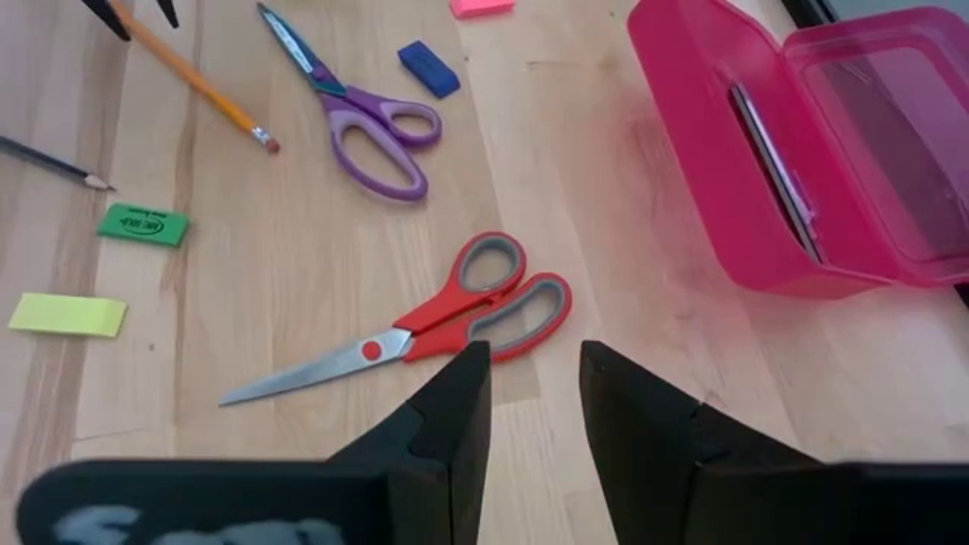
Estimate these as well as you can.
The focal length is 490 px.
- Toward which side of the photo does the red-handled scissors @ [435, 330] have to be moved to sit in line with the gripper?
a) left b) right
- b
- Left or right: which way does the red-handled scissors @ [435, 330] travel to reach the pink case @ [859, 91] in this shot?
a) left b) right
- b
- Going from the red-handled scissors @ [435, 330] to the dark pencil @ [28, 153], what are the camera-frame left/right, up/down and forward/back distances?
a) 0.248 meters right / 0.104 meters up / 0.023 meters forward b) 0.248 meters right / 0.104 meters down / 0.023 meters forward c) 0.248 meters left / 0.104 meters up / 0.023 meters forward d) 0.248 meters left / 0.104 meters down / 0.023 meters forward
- c
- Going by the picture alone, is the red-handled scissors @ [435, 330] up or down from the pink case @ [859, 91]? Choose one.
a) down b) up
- a
